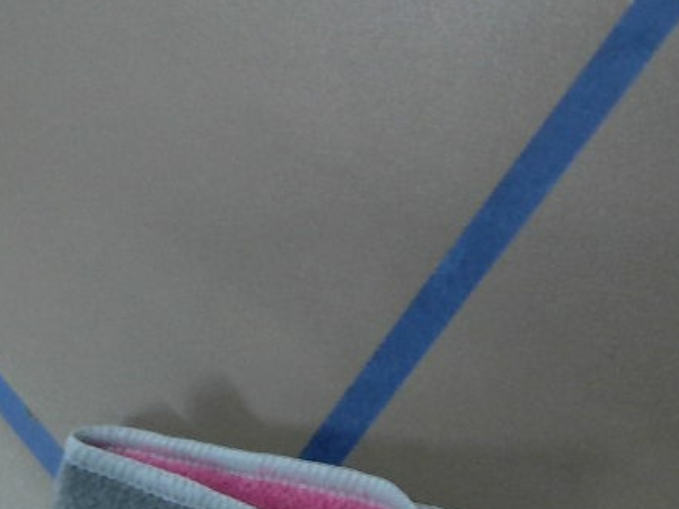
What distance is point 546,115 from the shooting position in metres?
0.158

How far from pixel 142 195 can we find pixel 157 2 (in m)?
0.055

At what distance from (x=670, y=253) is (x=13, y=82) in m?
0.201

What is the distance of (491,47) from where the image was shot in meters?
0.165

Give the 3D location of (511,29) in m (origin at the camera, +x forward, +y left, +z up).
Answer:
(0.163, -0.038, 0.050)

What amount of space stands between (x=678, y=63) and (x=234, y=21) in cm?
11.1

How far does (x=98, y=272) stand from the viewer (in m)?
0.217

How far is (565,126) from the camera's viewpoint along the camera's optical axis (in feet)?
0.513

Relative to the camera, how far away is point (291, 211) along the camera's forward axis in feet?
0.613

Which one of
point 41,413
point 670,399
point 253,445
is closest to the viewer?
point 670,399

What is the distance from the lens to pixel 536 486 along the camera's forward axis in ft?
0.511

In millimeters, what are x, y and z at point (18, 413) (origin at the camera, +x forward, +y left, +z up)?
(231, 103, -51)

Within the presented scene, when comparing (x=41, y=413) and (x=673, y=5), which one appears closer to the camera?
(x=673, y=5)

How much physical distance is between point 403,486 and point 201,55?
0.412 ft

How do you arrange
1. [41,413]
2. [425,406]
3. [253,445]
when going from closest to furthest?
[425,406] < [253,445] < [41,413]

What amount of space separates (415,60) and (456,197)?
0.034 meters

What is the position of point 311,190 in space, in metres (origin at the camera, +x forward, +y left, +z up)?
(0.184, 0.007, 0.016)

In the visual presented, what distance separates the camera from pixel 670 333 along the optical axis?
0.476ft

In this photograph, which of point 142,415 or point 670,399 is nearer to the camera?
point 670,399

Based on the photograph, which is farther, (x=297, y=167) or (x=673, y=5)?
(x=297, y=167)

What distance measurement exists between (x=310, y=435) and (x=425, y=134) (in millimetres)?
80

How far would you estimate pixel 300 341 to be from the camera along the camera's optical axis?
0.184 meters

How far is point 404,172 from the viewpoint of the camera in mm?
173
